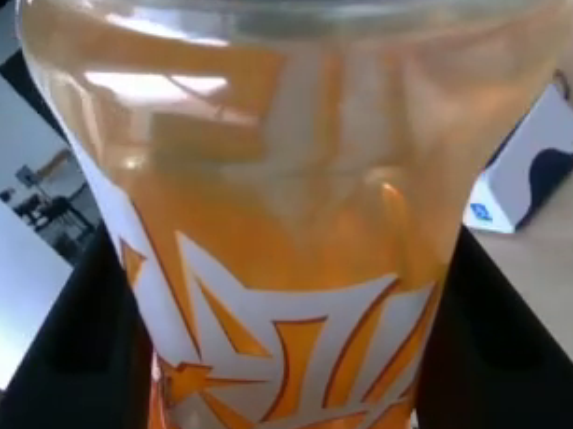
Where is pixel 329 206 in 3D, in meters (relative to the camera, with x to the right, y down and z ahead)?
(0.005, -0.001, 0.072)

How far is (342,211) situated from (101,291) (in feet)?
0.134

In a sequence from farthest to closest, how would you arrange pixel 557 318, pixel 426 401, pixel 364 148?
1. pixel 557 318
2. pixel 426 401
3. pixel 364 148

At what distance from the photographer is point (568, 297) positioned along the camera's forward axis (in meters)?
0.419

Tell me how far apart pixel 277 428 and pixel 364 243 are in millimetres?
33

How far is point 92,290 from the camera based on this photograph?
0.300 feet

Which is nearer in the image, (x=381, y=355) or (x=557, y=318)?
(x=381, y=355)

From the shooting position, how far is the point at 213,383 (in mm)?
84

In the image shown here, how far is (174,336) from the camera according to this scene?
0.267 feet

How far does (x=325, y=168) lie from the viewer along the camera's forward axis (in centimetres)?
7.0

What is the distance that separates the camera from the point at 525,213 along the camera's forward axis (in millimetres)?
497

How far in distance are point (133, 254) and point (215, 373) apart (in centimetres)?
2.0

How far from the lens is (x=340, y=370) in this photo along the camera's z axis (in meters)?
0.084

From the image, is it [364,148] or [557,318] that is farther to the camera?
[557,318]

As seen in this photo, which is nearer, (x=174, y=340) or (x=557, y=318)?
(x=174, y=340)

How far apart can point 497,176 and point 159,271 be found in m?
0.444

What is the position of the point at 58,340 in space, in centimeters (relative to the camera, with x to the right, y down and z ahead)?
(-3.1, 1.7, 8.3)

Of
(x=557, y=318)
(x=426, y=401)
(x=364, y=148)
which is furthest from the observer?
(x=557, y=318)

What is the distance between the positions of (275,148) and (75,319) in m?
0.041

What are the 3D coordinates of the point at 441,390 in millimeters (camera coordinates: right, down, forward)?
(22, 25, 90)

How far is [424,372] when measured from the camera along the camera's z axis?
98 millimetres

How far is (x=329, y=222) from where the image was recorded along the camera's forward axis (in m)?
0.073

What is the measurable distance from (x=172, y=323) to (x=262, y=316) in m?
0.012
